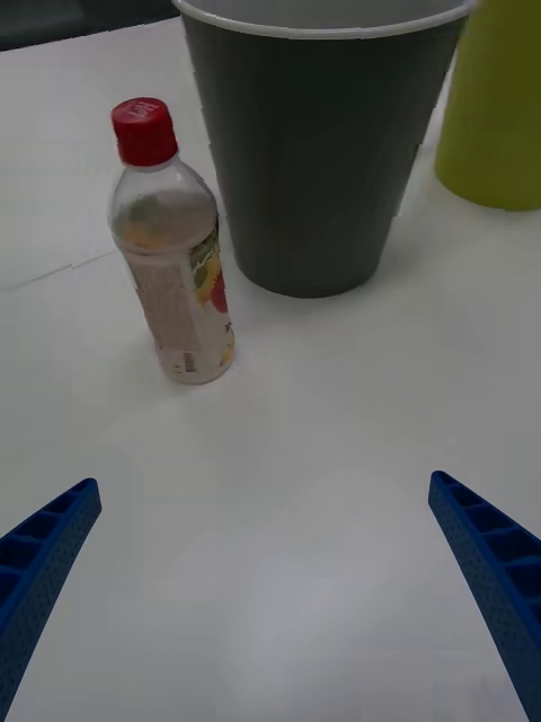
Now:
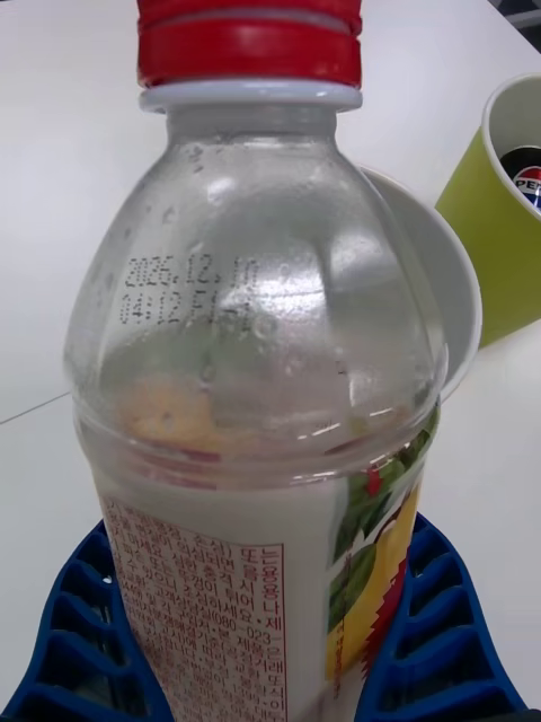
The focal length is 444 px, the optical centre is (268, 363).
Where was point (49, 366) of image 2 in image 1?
[97, 234]
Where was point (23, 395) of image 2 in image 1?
[71, 254]
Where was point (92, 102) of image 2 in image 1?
[154, 77]
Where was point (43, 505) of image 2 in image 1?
[77, 331]
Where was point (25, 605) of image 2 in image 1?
[48, 409]
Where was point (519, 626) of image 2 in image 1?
out of view
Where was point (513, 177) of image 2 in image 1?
out of view
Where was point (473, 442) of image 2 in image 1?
out of view
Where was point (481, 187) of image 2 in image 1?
out of view
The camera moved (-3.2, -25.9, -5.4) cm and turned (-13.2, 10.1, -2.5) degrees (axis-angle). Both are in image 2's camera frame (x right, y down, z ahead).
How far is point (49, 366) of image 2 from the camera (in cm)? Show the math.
In image 1: (97, 234)
Lens distortion: small
Corrected for the turn = (97, 234) rotated by (13.2, -10.1, 2.5) degrees = (-17, 82)
Shift in y = 82 - 366 = -284 px
Pixels from centre = 82 - 363 = -281 px
Depth = (focal length · move down - pixels from centre · move ahead) / shift = (444 · (-25.9) - (-281) · (-5.4)) / (-284) = (-11499.6 - 1517.4) / (-284) = -13017 / (-284) = 45.8 cm
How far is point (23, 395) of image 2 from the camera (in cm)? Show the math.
In image 1: (71, 254)
Lens distortion: small
Corrected for the turn = (71, 254) rotated by (13.2, -10.1, 2.5) degrees = (-50, 104)
Shift in y = 104 - 395 = -291 px
Pixels from centre = 104 - 363 = -259 px
Depth = (focal length · move down - pixels from centre · move ahead) / shift = (444 · (-25.9) - (-259) · (-5.4)) / (-291) = (-11499.6 - 1398.6) / (-291) = -12898.2 / (-291) = 44.3 cm
